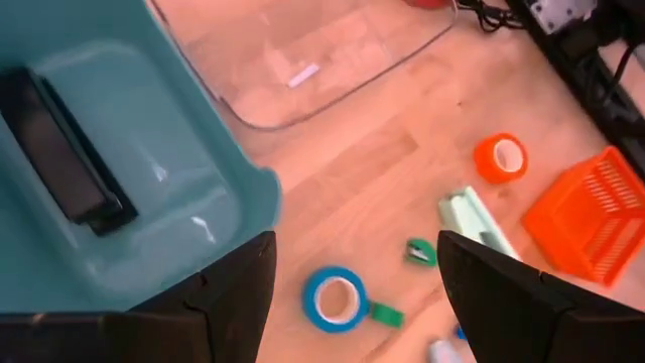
The gap from the gripper tips to the black stapler is around 254 mm.
